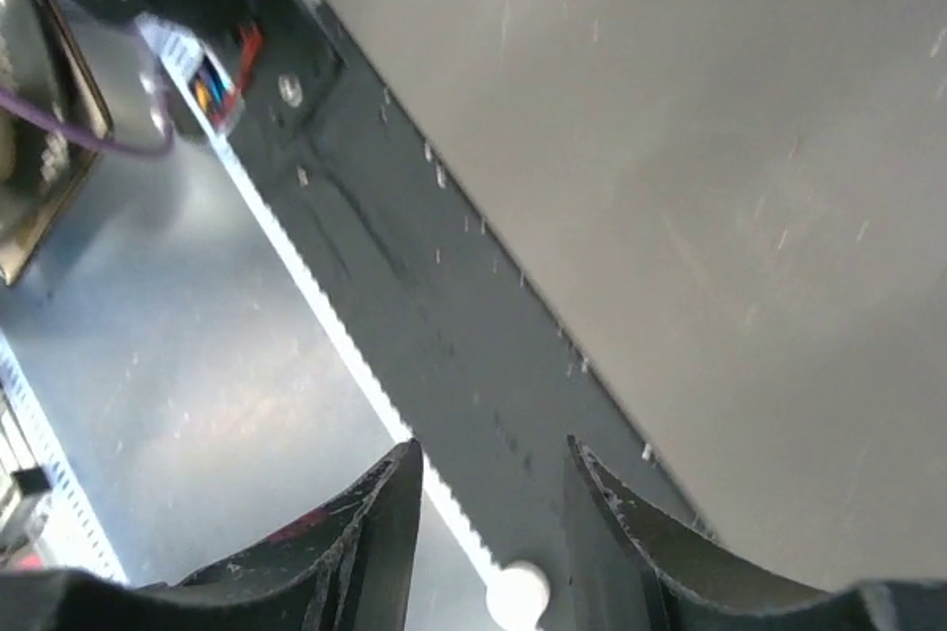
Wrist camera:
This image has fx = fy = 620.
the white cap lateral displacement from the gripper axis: 11 mm to the right
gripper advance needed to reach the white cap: 46 mm
